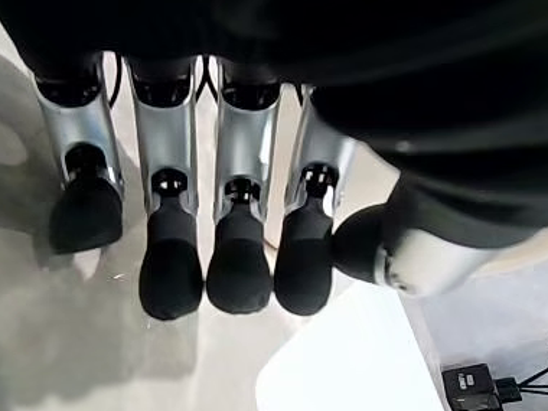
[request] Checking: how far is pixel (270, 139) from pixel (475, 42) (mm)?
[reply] 80 mm
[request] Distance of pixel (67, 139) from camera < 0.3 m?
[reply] Yes
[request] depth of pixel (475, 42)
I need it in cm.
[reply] 5.3 cm
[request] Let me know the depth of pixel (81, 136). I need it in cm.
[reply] 10.9 cm
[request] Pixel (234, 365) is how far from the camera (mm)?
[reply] 167 mm
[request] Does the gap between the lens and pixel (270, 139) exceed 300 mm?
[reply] No
